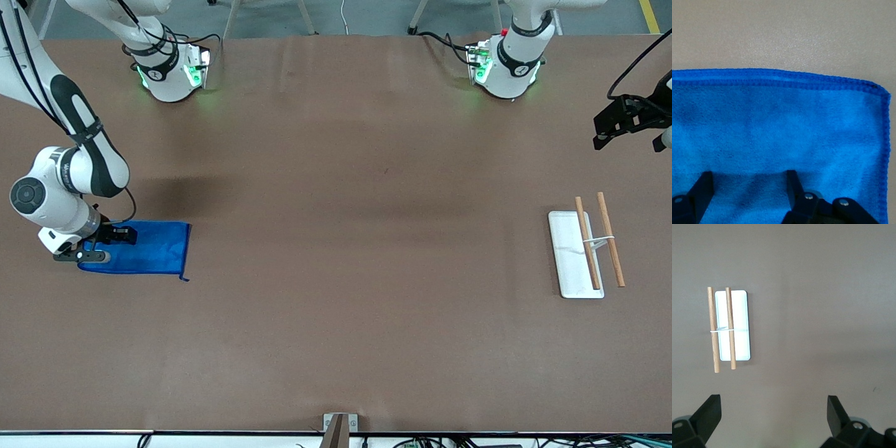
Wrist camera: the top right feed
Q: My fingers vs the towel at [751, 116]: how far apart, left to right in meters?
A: right: 0.003 m
